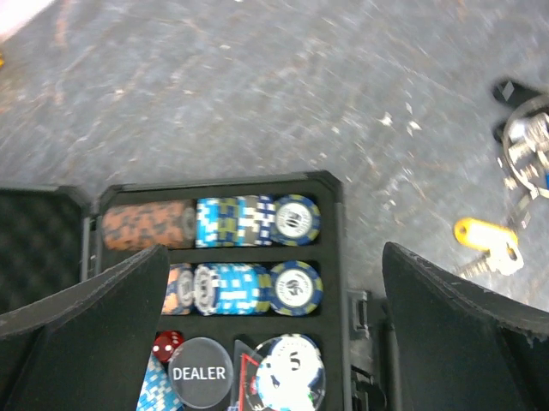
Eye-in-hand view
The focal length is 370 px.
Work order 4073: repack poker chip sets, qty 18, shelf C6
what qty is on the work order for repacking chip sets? The work order quantity is 18 sets.
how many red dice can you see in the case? There is one red die.
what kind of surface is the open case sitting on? It's on a grey, mottled surface with pale marks.
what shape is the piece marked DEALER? Round, like a disc
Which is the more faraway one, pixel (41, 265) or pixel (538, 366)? pixel (41, 265)
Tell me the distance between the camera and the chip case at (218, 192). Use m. 0.297 m
